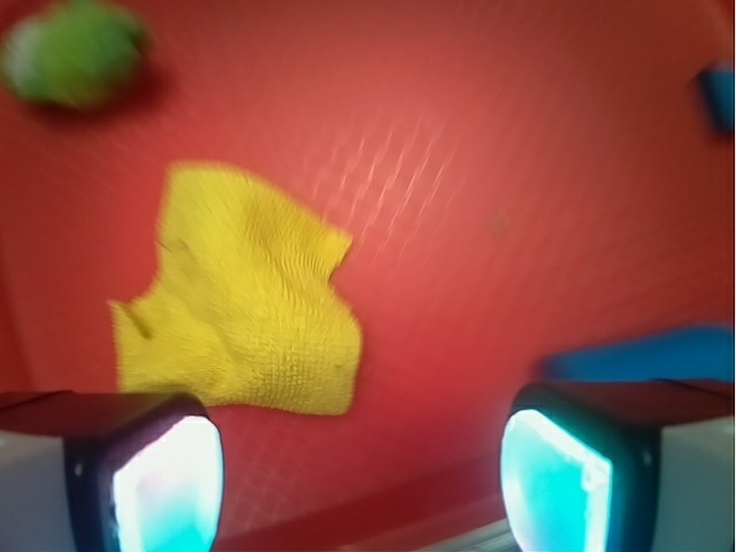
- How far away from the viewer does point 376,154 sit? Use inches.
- 6.9 in
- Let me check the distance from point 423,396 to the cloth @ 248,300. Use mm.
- 89 mm
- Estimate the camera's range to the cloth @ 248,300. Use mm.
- 160 mm
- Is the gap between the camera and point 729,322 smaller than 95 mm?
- no
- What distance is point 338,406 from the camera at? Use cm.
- 16.6 cm
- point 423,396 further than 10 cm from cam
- yes
